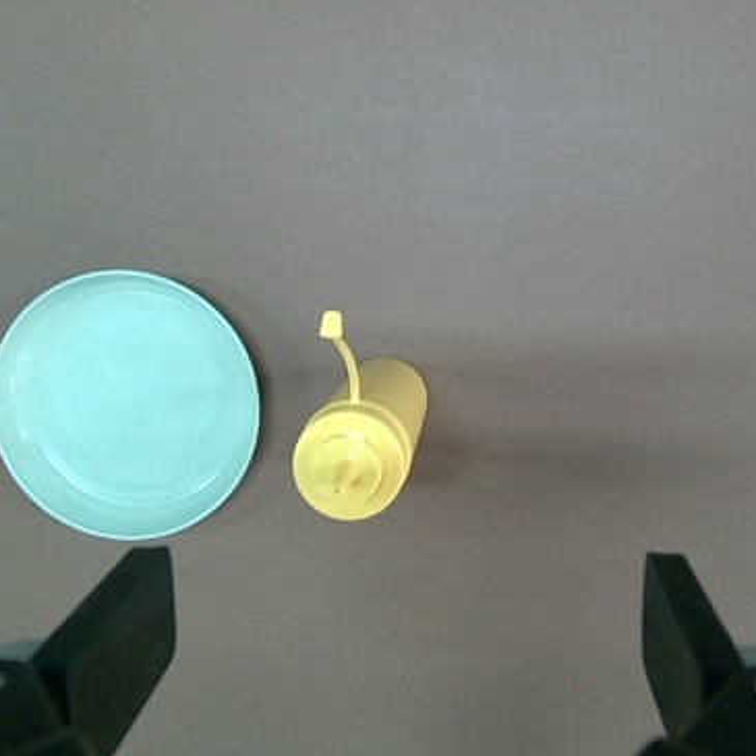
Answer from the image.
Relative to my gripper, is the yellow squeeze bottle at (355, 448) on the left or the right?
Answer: Left.
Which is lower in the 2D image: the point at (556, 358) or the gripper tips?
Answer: The gripper tips.
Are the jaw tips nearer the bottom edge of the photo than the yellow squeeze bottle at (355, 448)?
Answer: Yes.
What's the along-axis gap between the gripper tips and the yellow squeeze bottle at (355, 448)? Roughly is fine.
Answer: 10 in.
